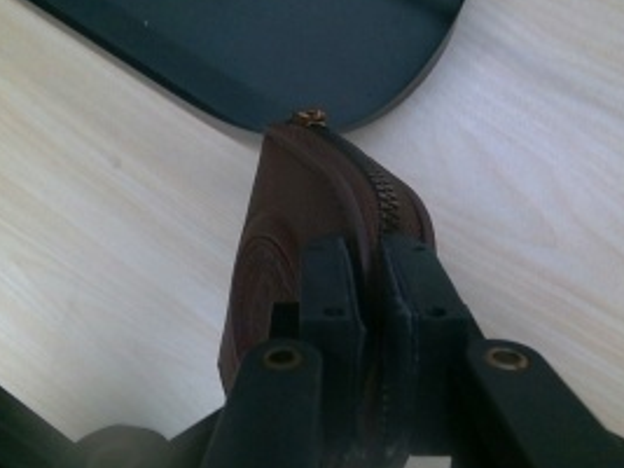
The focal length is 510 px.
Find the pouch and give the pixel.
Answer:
(274, 256)

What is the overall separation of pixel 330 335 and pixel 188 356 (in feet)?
0.69

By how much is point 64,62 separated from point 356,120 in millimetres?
157

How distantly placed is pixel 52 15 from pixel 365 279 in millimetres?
245

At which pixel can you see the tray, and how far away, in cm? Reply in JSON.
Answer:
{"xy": [290, 36], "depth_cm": 24.2}

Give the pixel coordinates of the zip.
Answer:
[396,195]

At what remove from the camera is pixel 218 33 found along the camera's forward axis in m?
0.25

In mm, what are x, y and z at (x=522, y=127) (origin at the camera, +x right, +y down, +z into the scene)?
(95, -48, 229)

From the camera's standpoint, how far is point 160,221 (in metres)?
0.27

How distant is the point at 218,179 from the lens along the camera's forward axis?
0.26 meters

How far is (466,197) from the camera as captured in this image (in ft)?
0.78

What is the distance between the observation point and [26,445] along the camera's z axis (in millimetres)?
336

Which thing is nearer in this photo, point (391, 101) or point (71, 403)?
point (391, 101)

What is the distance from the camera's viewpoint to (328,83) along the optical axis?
241 millimetres

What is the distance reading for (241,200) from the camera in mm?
256

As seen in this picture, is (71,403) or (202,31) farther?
(71,403)

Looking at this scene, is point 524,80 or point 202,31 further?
point 202,31

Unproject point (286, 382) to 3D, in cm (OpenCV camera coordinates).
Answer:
(-0.3, 2.0, 6.7)

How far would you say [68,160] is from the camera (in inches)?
10.67

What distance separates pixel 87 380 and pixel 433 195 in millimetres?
213
